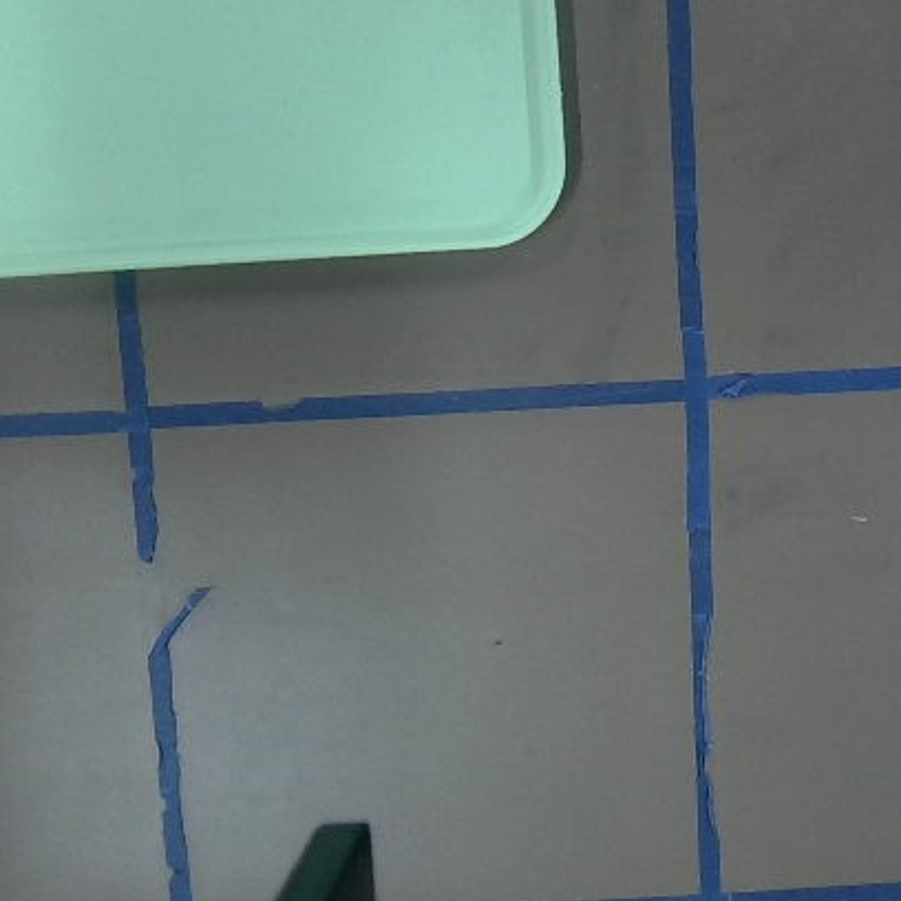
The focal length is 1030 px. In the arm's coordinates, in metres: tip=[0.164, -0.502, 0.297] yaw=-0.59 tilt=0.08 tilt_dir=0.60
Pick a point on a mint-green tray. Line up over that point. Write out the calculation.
Mint-green tray: pixel (115, 102)
Spot straight below the gripper: (616, 582)
Offset right in the image ~ -0.206 m
Offset up in the image ~ 0.210 m
Image right, in the arm's axes = (cos(yaw), sin(yaw)) = (cos(-0.59), sin(-0.59)) = (0.831, -0.556)
Image up, in the arm's axes = (-sin(yaw), cos(yaw)) = (0.556, 0.831)
Move = offset right * image right + offset up * image up = -0.206 * (0.831, -0.556) + 0.210 * (0.556, 0.831) = (-0.054, 0.289) m
New position = tip + move = (0.164, -0.502) + (-0.054, 0.289) = (0.110, -0.213) m
Length of the move = sqrt((-0.054)**2 + 0.289**2) = 0.294 m
Lined up before moving (within 0.02 m)? 0.294 >= 0.02, so no
